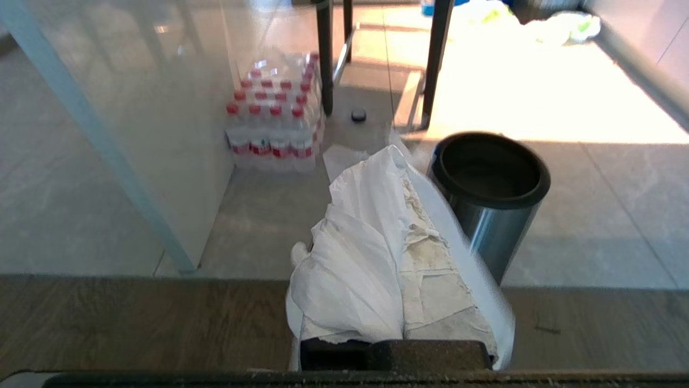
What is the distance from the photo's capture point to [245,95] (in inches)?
40.00

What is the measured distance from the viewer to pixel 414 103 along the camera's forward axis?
1349 millimetres

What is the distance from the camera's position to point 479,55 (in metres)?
1.623

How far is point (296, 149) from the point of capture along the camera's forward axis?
1022 mm

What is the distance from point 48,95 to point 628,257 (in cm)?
212.9

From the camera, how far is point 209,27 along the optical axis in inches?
35.78

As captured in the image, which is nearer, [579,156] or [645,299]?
[645,299]

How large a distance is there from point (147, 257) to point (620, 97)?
5.782 ft

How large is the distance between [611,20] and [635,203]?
111.0 centimetres

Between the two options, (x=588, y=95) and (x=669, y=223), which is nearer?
(x=669, y=223)

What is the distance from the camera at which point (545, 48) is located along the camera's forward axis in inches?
65.55

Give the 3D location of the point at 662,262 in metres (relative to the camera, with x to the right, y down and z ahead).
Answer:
(0.788, 0.163, 0.848)

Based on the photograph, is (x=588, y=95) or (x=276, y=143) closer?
(x=276, y=143)

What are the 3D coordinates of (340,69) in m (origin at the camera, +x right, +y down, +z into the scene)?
(-0.017, -0.540, 1.475)

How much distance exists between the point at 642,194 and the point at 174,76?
4.233 feet

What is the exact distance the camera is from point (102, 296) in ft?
2.684

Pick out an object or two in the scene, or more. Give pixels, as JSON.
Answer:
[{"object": "steel bin", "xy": [490, 189]}, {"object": "white trash bag", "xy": [354, 253]}]

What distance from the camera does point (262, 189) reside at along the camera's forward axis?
1.046 meters
